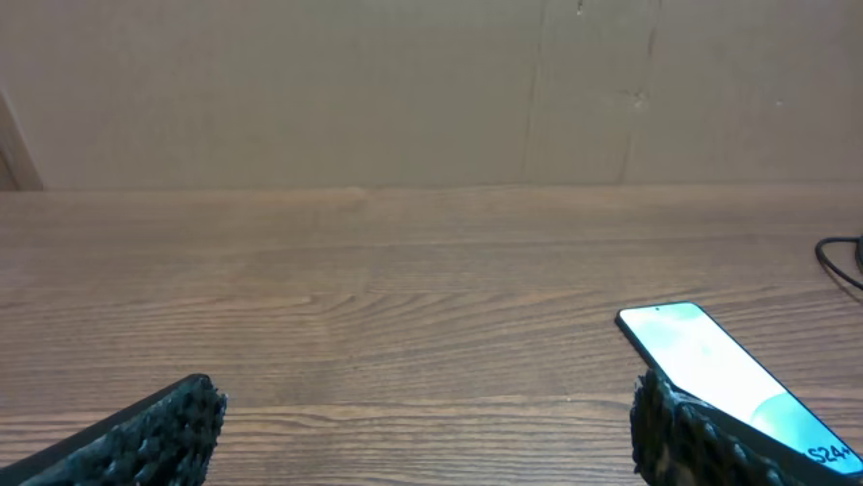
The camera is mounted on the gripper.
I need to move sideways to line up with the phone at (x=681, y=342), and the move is 19.3cm to the right.
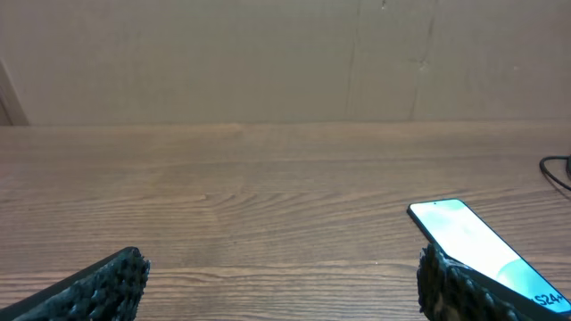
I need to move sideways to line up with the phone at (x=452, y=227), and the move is 19.4cm to the right.
